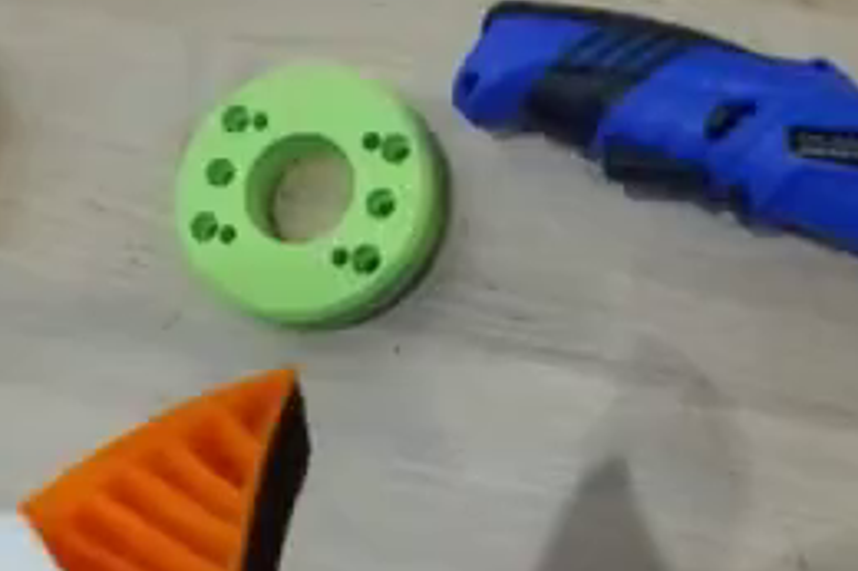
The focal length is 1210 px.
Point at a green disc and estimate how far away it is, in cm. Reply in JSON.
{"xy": [311, 107], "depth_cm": 40.4}
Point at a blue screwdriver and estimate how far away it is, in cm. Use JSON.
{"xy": [737, 127], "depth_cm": 36.2}
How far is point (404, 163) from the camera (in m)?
0.395
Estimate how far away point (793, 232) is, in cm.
39.5
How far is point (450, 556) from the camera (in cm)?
39.1
